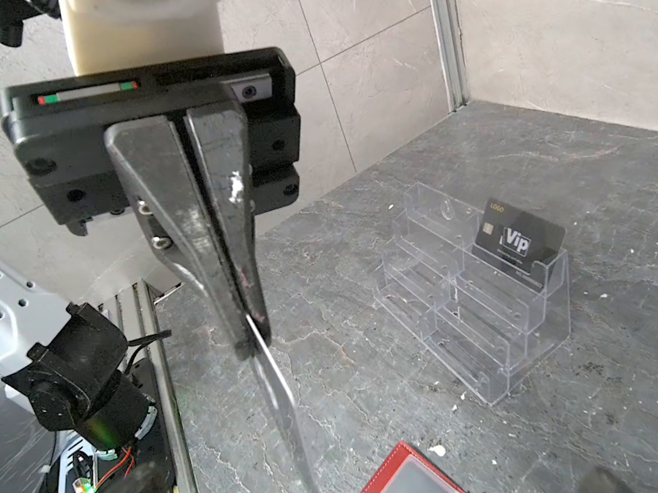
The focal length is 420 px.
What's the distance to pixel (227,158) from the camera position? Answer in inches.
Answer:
5.9 inches
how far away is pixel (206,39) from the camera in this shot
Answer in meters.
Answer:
0.164 meters
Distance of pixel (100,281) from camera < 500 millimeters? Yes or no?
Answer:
no
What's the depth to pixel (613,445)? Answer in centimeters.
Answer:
29.2 centimeters
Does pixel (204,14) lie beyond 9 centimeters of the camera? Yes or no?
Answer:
yes
